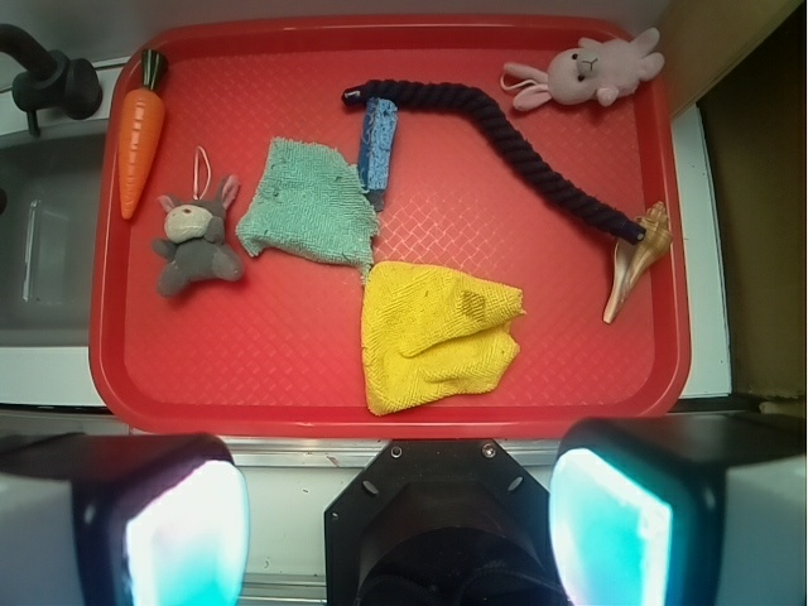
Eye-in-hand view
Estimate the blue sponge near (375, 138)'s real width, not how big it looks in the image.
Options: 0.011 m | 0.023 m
0.023 m
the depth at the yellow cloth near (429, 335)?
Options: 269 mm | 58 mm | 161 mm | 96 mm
269 mm
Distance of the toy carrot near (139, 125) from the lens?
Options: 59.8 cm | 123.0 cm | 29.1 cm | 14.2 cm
29.1 cm
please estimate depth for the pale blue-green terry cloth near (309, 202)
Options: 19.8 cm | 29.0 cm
29.0 cm
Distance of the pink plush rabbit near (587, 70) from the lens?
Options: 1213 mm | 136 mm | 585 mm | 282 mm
282 mm
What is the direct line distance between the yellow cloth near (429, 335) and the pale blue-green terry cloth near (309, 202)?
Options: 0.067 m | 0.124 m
0.124 m
